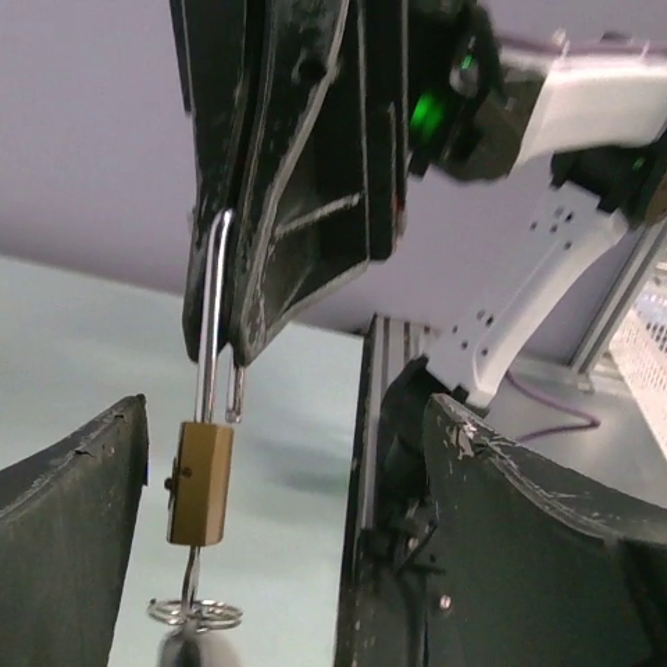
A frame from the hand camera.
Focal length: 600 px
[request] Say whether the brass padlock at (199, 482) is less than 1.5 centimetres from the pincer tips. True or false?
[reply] false
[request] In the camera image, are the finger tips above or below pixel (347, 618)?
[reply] above
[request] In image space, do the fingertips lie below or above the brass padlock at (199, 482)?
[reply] above
